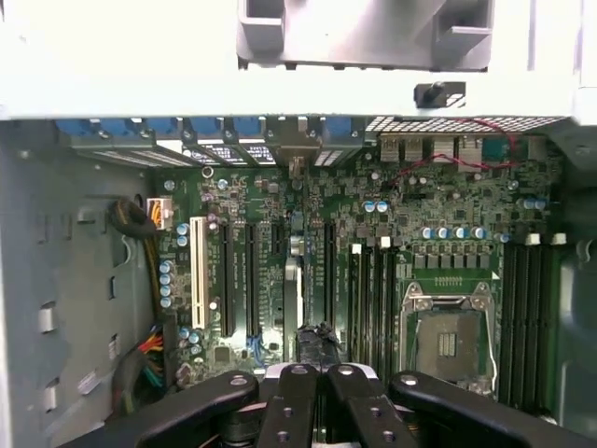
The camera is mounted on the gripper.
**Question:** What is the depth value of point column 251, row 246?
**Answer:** The depth of point column 251, row 246 is 11.4 in.

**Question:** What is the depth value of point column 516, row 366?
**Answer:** The depth of point column 516, row 366 is 11.7 in.

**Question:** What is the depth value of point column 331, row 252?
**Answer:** The depth of point column 331, row 252 is 11.3 in.

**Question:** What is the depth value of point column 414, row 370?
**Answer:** The depth of point column 414, row 370 is 11.6 in.

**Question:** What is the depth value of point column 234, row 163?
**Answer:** The depth of point column 234, row 163 is 10.8 in.

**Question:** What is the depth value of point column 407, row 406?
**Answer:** The depth of point column 407, row 406 is 3.7 in.

